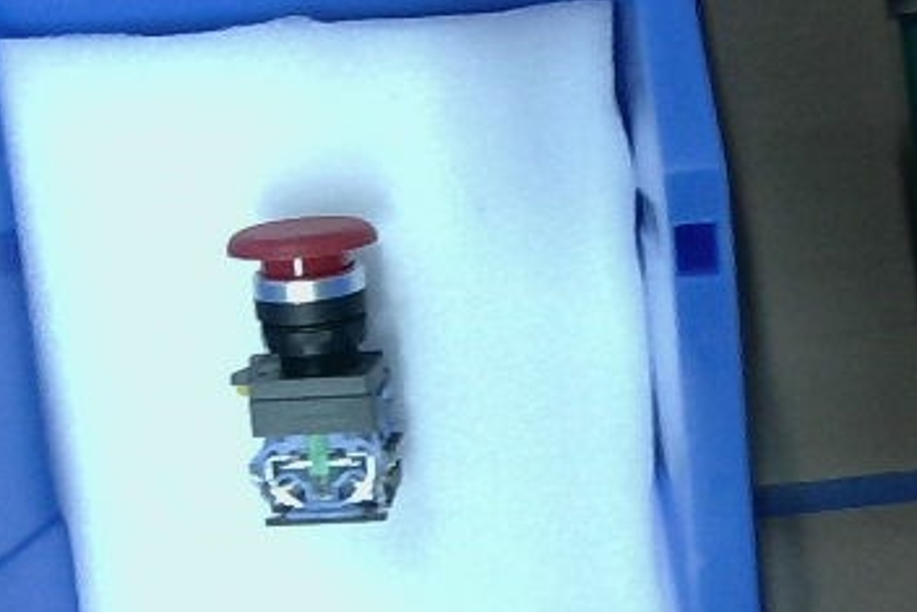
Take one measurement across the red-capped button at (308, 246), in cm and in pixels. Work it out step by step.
True span: about 3.5 cm
Edges: (230, 253), (370, 242)
Span in the image = sqrt((370 - 230)^2 + (253 - 242)^2) = 140 px
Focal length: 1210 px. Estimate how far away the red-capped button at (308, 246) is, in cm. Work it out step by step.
Depth = focal length * true span / span in the image = 1210 * 3.5 / 140 = 30.2 cm
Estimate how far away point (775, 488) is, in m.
0.370
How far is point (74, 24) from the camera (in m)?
0.333
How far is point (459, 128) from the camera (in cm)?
33.2
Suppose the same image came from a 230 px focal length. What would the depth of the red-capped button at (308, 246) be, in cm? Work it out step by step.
Depth = focal length * true span / span in the image = 230 * 3.5 / 140 = 5.8 cm
